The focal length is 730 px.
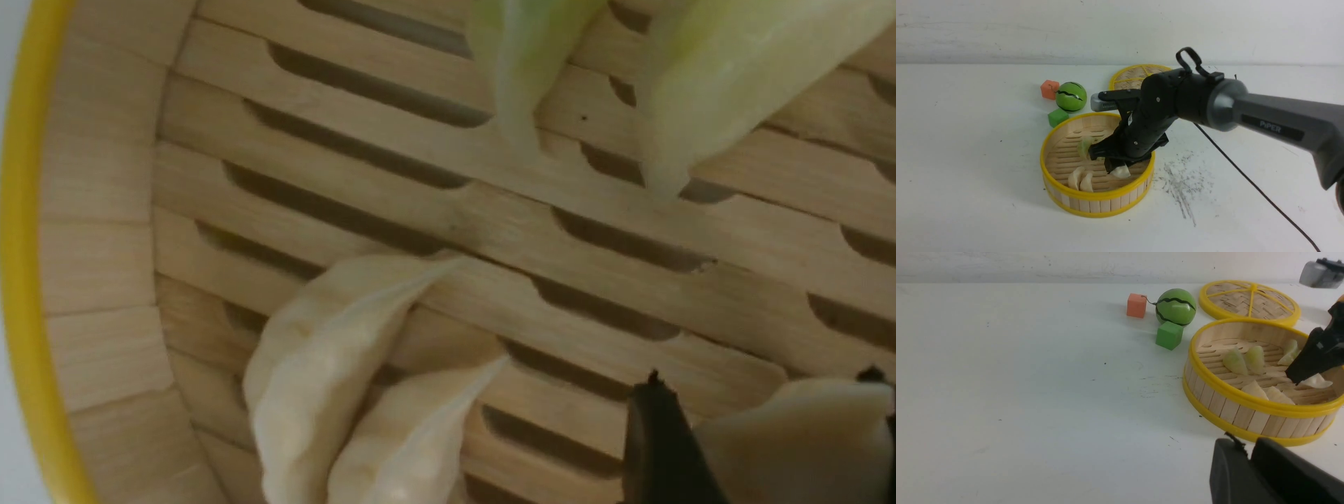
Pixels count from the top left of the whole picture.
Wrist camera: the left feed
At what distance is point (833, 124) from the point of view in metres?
0.136

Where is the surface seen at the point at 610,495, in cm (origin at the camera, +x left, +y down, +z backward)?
(-3.2, 4.9, -14.6)

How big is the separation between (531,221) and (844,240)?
0.190 ft

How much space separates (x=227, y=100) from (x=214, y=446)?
0.259 ft

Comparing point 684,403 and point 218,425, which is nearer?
point 684,403

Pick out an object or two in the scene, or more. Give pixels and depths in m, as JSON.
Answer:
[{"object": "cream-white dumpling", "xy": [800, 457], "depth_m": 0.107}]

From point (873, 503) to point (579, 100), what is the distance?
86 mm

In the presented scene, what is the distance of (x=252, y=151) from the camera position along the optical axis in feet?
0.547

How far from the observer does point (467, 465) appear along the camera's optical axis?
155mm

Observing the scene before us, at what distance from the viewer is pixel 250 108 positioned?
16.7cm

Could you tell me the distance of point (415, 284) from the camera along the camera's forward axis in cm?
15.2

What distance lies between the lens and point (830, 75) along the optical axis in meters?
0.136

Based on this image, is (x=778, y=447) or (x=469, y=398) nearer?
(x=778, y=447)

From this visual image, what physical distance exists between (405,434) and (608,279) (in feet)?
0.166

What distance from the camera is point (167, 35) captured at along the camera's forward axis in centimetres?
16.8

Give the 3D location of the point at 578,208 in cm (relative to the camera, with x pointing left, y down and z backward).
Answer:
(-2.6, -0.9, -14.8)

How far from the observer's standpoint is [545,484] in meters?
0.149

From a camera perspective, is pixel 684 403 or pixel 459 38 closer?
pixel 684 403
